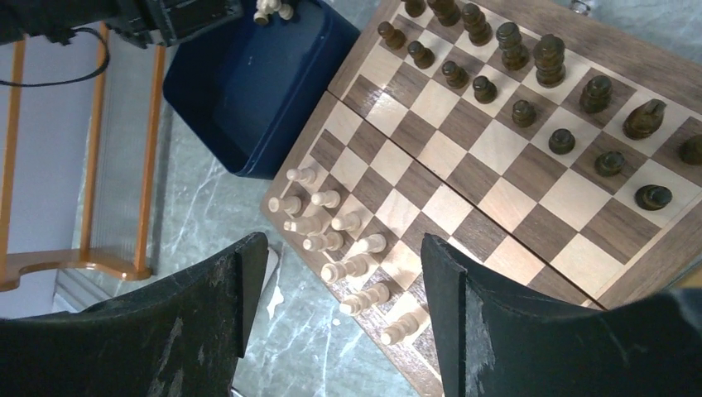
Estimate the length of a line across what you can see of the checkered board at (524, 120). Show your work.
Real size ~ 22.9 cm
Edge pixels: (405, 36), (673, 226)
Size in the image = sqrt((673 - 405)**2 + (226 - 36)**2) = 329 px
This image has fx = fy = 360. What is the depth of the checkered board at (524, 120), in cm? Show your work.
Distance = focal length * real size / size in the image = 360 * 22.9 / 329 = 25.1 cm
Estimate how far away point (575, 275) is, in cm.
23.2
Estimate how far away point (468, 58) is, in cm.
27.3
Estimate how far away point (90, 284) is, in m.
0.614
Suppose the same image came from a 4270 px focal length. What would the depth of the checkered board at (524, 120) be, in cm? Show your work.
Distance = focal length * real size / size in the image = 4270 * 22.9 / 329 = 297.2 cm
